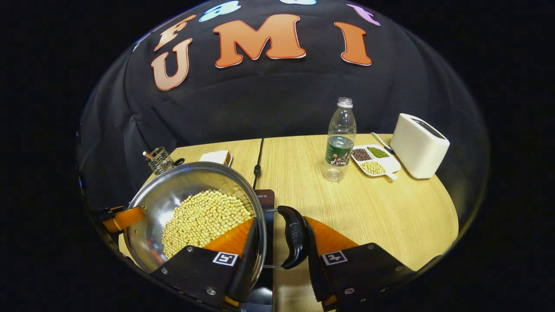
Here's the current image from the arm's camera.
Which is farther out, the sandwich at (215, 156) or the cooktop at (265, 203)?
=> The sandwich.
The sandwich at (215, 156) from the cooktop at (265, 203), distance? Say it as you would aloud.
=> Twenty-five centimetres.
If you measured straight from point (343, 141) to point (281, 123) with a ruler, what would you get? Say it as you would aloud.
=> Thirty-eight centimetres.
Looking at this photo, what's the depth of point (380, 89)? Say it as you would aloud.
=> Forty-five centimetres.
